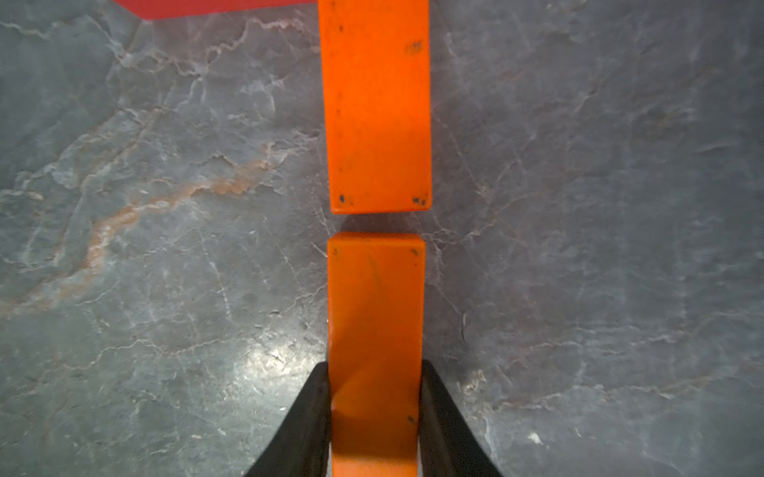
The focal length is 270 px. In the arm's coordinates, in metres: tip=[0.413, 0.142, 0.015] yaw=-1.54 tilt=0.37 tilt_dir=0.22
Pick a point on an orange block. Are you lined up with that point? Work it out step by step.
Orange block: pixel (376, 314)
Spot straight below the gripper: (377, 383)
Offset right in the image: about 0.001 m
Offset up in the image: about 0.030 m
Image right, in the arm's axes = (cos(yaw), sin(yaw)) = (cos(-1.54), sin(-1.54)) = (0.031, -1.000)
Image up, in the arm's axes = (-sin(yaw), cos(yaw)) = (1.000, 0.031)
Move = offset right * image right + offset up * image up = 0.001 * (0.031, -1.000) + 0.030 * (1.000, 0.031) = (0.030, 0.000) m
New position = tip + move = (0.413, 0.142) + (0.030, 0.000) = (0.443, 0.142) m
Distance to move = sqrt(0.030^2 + 0.000^2) = 0.030 m
Lined up (within 0.02 m)? 0.030 >= 0.02, so no
